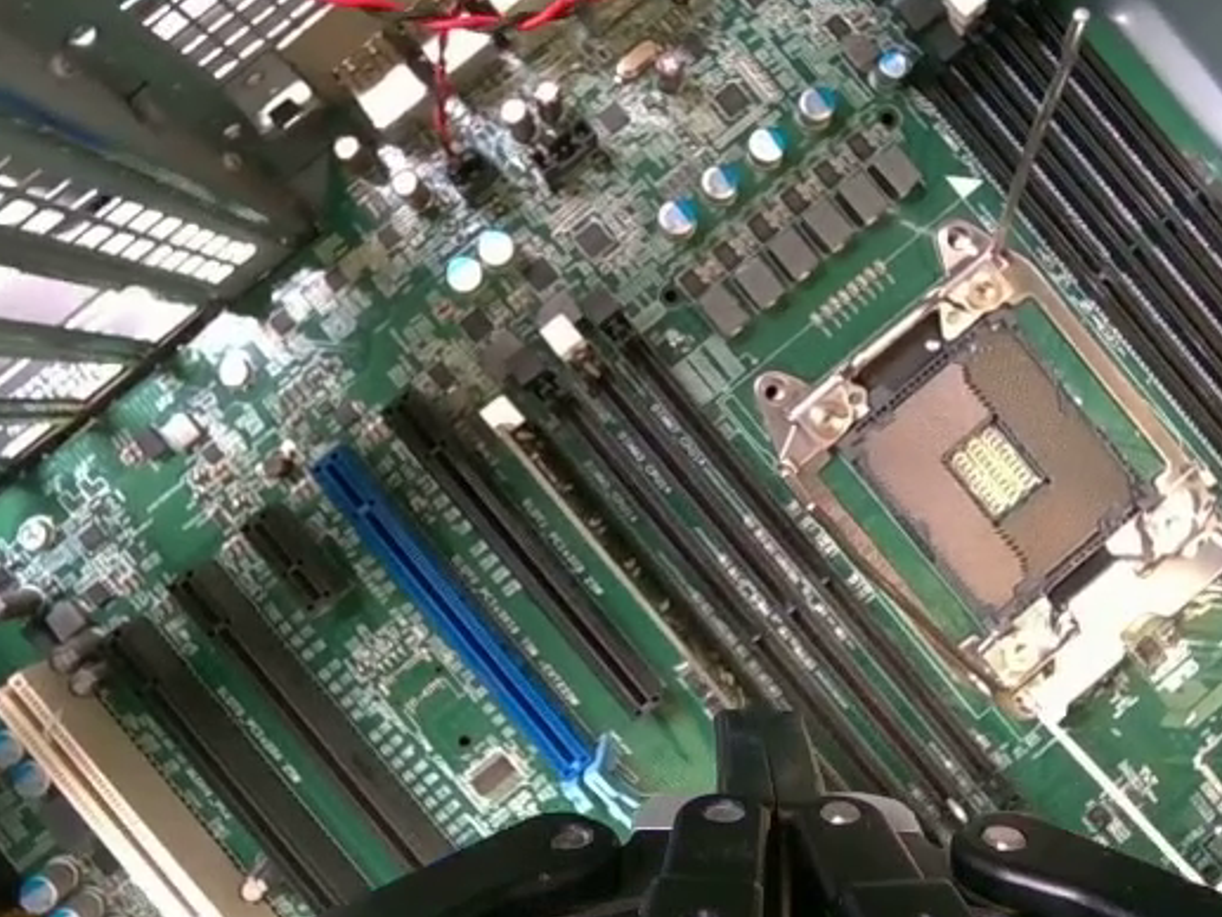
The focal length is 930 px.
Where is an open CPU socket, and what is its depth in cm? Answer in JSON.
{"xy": [993, 459], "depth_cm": 21.9}
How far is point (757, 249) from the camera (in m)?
0.219
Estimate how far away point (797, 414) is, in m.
0.213
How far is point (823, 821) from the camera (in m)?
0.107
